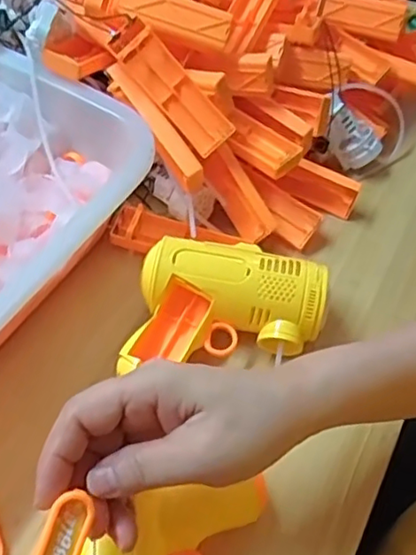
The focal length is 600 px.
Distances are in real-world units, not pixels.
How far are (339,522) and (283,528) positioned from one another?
1.43 inches

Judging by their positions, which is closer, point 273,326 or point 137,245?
point 273,326

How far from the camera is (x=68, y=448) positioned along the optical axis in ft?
0.865

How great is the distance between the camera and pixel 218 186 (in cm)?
48.6

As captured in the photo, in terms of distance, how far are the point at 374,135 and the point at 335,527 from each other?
0.338 meters

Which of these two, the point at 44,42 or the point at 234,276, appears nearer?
the point at 234,276

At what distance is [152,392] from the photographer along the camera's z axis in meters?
0.268

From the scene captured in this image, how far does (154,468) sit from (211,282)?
0.169 m

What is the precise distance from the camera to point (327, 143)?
0.523m

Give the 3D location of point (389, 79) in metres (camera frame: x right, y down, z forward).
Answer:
(0.167, -0.182, 0.555)

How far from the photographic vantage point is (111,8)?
0.455 m

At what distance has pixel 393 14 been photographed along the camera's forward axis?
56.7cm

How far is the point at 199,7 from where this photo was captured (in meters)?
0.463

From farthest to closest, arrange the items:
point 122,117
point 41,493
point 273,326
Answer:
1. point 122,117
2. point 273,326
3. point 41,493

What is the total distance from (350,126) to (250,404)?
340 mm

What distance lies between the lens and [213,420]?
0.263 m

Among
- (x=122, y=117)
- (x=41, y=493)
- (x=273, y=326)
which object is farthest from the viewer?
(x=122, y=117)

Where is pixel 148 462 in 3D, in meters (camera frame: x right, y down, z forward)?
(-0.026, 0.082, 0.264)

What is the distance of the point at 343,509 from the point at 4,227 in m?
0.289

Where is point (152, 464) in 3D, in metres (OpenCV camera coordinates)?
(-0.024, 0.083, 0.263)

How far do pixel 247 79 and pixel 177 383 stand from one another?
0.982ft

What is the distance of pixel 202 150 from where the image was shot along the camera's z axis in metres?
0.465

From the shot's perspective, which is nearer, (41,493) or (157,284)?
(41,493)
